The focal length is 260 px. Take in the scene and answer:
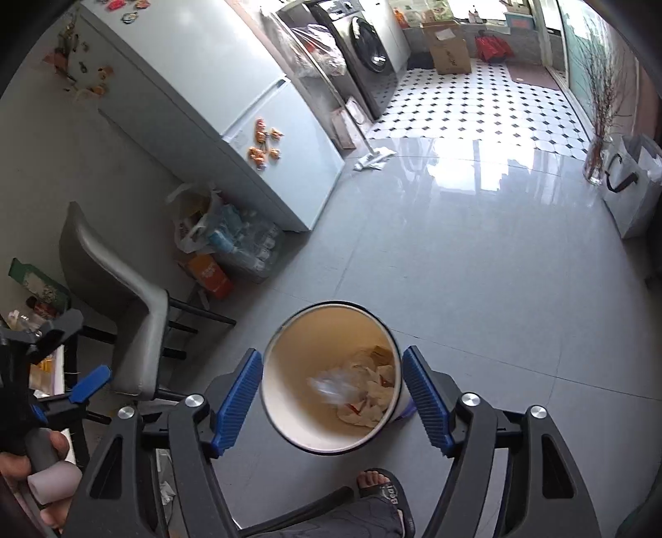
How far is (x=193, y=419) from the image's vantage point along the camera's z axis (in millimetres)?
63

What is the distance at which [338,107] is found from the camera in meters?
1.123

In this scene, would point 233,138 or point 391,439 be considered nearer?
point 391,439

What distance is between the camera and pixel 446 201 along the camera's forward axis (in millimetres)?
867

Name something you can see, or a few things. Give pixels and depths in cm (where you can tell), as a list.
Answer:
- fridge (248,124): 71.8 cm
- orange box (211,275): 110.6 cm
- white bag (633,190)
- grey chair (124,315): 81.3 cm
- round white trash bin (281,422): 36.8 cm

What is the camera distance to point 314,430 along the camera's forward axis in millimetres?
398

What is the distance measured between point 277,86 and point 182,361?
138.8 centimetres

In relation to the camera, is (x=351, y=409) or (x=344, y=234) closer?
(x=351, y=409)

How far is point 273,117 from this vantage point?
0.789 metres

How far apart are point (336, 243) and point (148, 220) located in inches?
35.31

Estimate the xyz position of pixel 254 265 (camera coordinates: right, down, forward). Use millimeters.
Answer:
(-327, -82, 1058)

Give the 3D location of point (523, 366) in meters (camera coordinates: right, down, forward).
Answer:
(0.532, 0.227, 0.528)

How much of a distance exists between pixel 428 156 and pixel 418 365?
3.880 ft

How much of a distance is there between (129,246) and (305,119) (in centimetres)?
98.3

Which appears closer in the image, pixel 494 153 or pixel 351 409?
pixel 351 409

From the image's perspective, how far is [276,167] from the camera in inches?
34.03

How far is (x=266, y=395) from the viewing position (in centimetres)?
39.1

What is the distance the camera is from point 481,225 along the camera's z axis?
0.762 meters
